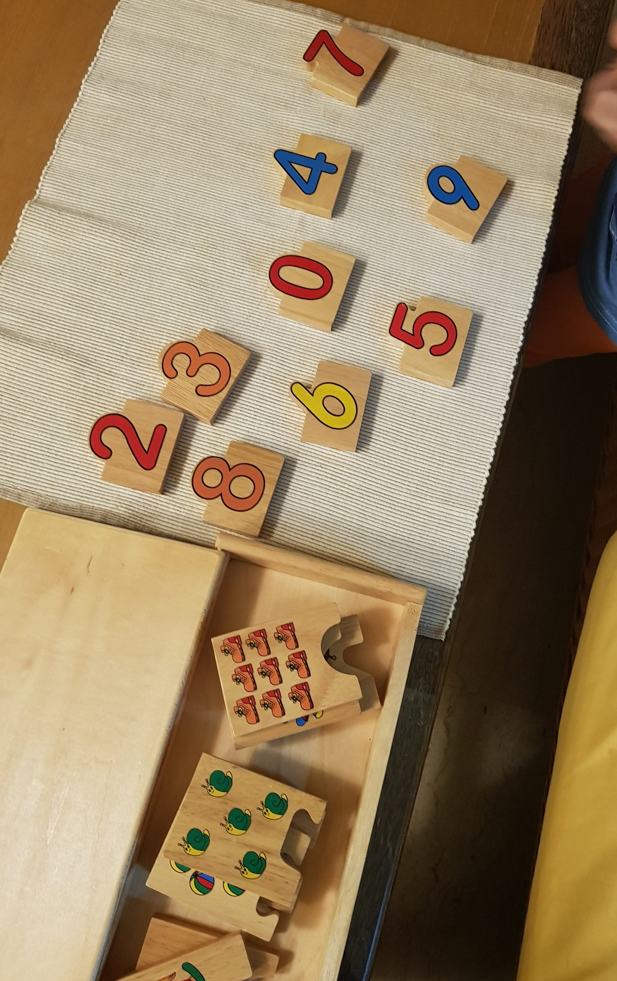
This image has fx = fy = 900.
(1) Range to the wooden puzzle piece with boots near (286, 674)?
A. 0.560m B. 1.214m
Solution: A
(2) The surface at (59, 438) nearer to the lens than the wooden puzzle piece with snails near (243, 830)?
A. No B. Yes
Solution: A
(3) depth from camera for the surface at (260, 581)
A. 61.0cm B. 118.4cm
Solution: A
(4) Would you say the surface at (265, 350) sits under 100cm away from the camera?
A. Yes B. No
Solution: A
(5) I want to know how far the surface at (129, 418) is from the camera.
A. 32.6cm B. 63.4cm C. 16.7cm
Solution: B
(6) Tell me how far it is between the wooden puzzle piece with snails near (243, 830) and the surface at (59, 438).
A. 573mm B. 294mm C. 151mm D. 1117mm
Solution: B
